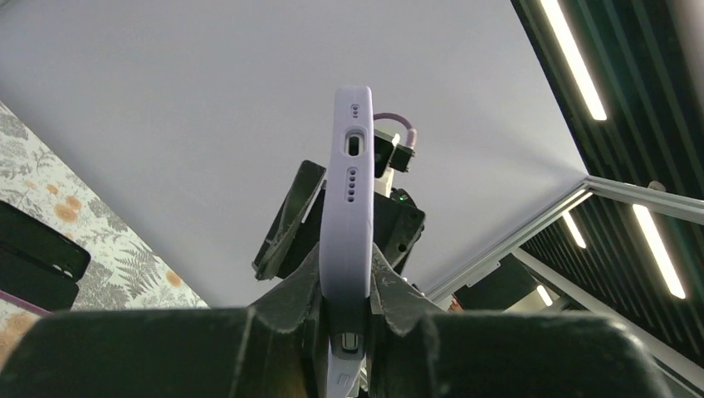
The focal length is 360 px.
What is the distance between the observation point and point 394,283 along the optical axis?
3.72 inches

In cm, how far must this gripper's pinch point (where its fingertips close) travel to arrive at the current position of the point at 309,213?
16.5

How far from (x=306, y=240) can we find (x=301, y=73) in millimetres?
542

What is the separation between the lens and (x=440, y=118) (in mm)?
798

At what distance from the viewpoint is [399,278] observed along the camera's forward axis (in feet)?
0.32

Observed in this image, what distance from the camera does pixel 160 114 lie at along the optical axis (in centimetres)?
73.2

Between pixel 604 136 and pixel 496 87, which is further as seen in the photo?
pixel 604 136

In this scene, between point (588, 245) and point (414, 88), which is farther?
point (588, 245)

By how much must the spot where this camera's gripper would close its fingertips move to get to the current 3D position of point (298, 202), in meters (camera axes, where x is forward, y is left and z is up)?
(0.134, 0.042, 0.019)

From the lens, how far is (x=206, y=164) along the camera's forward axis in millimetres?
771

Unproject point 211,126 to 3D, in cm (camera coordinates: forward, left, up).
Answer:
(75.1, 30.1, 16.1)

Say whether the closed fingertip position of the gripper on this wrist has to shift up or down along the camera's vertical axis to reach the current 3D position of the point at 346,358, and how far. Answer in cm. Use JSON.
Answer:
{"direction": "down", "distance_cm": 2.7}

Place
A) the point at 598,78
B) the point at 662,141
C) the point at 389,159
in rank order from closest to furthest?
the point at 389,159 → the point at 662,141 → the point at 598,78

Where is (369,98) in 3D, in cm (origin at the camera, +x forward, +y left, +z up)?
(11.4, -0.5, 3.4)

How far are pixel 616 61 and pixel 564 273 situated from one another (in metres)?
3.38

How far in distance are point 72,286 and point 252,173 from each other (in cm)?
37.9

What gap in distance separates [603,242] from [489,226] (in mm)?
3364

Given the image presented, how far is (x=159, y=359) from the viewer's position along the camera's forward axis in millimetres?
31

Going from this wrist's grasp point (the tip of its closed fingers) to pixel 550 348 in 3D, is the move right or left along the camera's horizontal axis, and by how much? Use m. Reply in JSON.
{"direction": "right", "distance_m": 0.020}

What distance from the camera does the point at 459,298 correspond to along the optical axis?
41.53 inches

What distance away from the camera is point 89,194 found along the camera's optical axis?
2.320 ft

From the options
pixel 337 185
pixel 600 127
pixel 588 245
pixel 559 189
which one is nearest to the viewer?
pixel 337 185

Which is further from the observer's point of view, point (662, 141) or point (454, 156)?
point (662, 141)

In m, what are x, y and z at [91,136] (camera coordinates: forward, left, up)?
(0.724, 0.537, 0.136)

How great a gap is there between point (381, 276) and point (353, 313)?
0.01 metres

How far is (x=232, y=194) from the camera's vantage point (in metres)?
0.80

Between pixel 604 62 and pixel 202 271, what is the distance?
8.038ft
